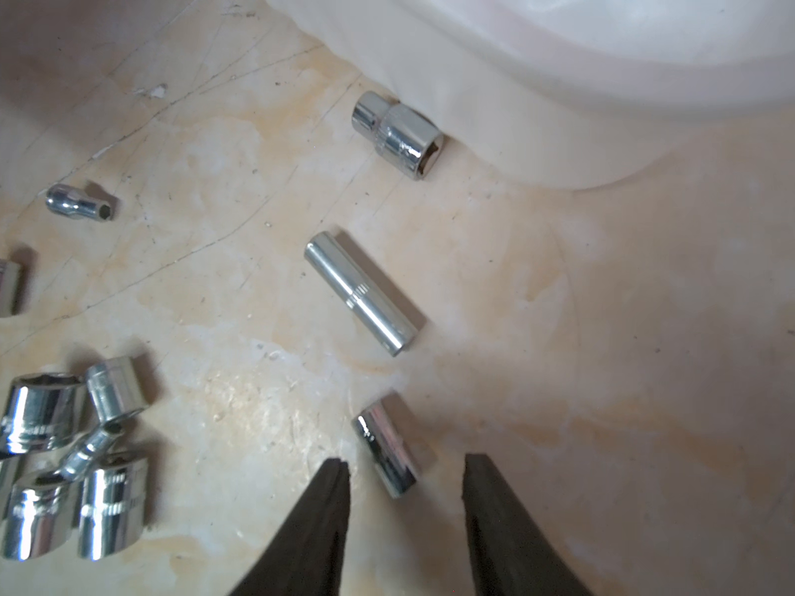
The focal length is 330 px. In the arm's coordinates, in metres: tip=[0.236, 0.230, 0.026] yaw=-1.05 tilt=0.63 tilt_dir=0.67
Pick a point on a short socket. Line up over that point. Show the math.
Short socket: at (389, 447)
Where the gripper would land: (406, 470)
Offset right in the image ≈ -0.006 m
Offset up in the image ≈ 0.006 m
Image right, in the arm's axes = (cos(yaw), sin(yaw)) = (cos(-1.05), sin(-1.05)) = (0.498, -0.867)
Image up, in the arm's axes = (-sin(yaw), cos(yaw)) = (0.867, 0.498)
Move = offset right × image right + offset up × image up = -0.006 × (0.498, -0.867) + 0.006 × (0.867, 0.498) = (0.002, 0.008) m
Target = tip + move = (0.236, 0.230) + (0.002, 0.008) = (0.238, 0.238) m
Distance to move = √(0.002² + 0.008²) = 0.008 m
Lined up already (within 0.02 m)? 0.008 < 0.02, so yes
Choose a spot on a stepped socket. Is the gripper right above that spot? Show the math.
Stepped socket: at (396, 133)
Where the gripper would land: (406, 470)
Offset right in the image ≈ -0.002 m
Offset up in the image ≈ 0.100 m
Image right, in the arm's axes = (cos(yaw), sin(yaw)) = (cos(-1.05), sin(-1.05)) = (0.498, -0.867)
Image up, in the arm's axes = (-sin(yaw), cos(yaw)) = (0.867, 0.498)
Move = offset right × image right + offset up × image up = -0.002 × (0.498, -0.867) + 0.100 × (0.867, 0.498) = (0.086, 0.052) m
Target = tip + move = (0.236, 0.230) + (0.086, 0.052) = (0.322, 0.282) m
Distance to move = √(0.086² + 0.052²) = 0.100 m
Lined up (within 0.02 m)? 0.100 ≥ 0.02, so no
